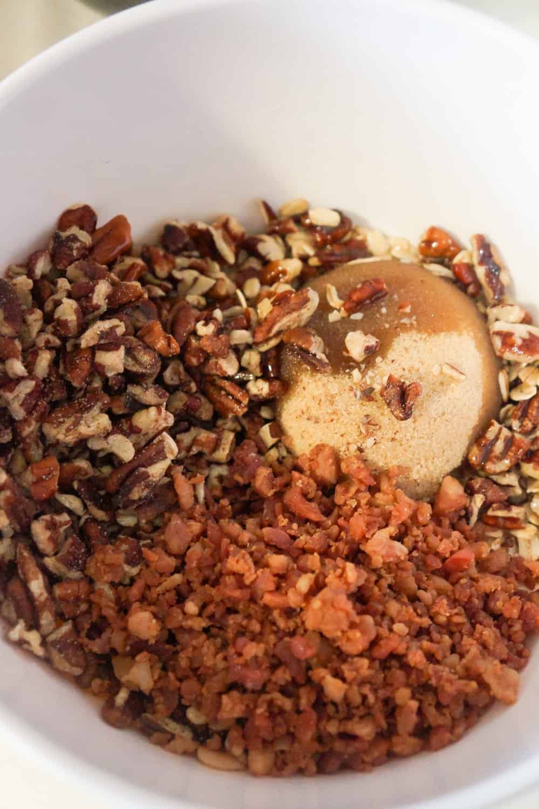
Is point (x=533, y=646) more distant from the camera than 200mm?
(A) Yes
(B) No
A

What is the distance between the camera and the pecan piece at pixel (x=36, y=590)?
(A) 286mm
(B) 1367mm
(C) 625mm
A

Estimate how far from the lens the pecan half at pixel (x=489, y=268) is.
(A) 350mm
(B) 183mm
A

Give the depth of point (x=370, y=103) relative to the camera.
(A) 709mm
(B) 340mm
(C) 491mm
B

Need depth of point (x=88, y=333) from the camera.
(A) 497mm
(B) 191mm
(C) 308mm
C

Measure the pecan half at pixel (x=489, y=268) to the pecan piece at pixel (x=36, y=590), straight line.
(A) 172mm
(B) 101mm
A

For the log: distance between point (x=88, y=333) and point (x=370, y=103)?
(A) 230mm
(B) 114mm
B

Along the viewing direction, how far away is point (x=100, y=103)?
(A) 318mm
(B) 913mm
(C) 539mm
A

